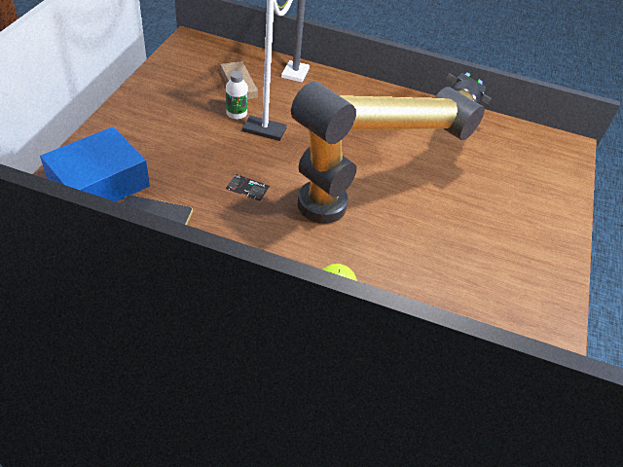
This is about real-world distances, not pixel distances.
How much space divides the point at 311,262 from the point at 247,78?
0.62 meters

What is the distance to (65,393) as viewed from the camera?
43.64 inches

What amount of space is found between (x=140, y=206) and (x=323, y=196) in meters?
0.39

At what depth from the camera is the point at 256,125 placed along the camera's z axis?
152.9 centimetres

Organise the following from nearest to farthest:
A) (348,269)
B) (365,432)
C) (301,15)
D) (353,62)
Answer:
1. (365,432)
2. (348,269)
3. (301,15)
4. (353,62)

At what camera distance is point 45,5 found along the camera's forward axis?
4.793 ft

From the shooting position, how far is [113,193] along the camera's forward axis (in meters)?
1.31

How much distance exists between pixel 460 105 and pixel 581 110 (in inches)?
18.58

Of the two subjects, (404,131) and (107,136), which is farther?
(404,131)

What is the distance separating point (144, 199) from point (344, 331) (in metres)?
0.79

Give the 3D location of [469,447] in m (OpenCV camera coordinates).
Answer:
(0.196, 0.264, 0.768)

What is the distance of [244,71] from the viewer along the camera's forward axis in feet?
5.46

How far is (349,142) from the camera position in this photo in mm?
1542

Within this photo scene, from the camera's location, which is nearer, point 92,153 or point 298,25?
point 92,153

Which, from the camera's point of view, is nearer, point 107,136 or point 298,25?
point 107,136

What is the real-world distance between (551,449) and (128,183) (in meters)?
0.97

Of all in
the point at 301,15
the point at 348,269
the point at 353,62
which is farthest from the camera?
the point at 353,62

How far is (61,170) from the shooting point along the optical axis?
1.28m

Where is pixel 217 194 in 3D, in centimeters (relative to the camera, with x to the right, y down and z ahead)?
(-20.9, -8.8, 138.2)

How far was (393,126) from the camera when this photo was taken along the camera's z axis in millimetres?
1242

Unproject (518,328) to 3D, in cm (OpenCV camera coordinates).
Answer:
(40.4, 18.5, 121.2)

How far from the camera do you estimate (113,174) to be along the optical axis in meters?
1.28

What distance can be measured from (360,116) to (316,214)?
0.25 m
